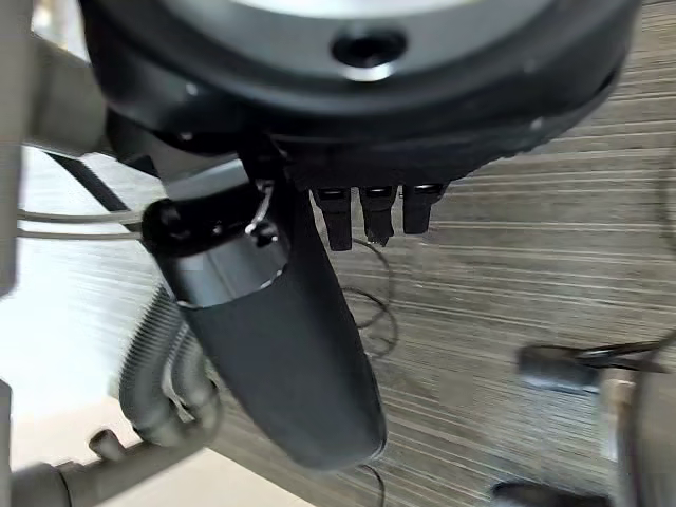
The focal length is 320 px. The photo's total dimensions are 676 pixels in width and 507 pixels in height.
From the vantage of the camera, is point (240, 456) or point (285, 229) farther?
point (240, 456)

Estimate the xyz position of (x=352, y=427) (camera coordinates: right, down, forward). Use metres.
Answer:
(0.004, 0.049, 0.096)

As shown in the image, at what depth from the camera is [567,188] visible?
21.24 inches

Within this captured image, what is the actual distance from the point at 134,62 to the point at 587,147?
674mm

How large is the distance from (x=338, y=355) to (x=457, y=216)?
59.8 cm

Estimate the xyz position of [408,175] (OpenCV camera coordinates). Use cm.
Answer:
(1.7, -2.1, 7.5)

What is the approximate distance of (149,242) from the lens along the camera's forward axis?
0.068 metres

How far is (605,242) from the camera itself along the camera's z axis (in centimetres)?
51.7

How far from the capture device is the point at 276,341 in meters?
0.077

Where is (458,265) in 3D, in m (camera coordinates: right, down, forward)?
(0.239, 0.001, 0.627)

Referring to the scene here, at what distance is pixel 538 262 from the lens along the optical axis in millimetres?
563

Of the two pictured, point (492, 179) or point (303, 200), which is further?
point (492, 179)

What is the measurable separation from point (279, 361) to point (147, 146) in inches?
2.15

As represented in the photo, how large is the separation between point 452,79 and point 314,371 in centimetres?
7.1

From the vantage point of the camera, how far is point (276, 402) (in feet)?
0.277

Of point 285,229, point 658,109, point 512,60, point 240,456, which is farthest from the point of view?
point 240,456

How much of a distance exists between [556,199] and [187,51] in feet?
2.117

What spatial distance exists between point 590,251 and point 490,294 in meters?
0.168

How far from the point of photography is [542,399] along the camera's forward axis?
570 mm

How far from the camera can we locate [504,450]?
0.604 meters

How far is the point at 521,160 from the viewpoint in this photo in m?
0.571

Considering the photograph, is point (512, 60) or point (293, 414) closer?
point (512, 60)

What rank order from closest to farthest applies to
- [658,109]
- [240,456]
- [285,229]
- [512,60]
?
[512,60]
[285,229]
[658,109]
[240,456]
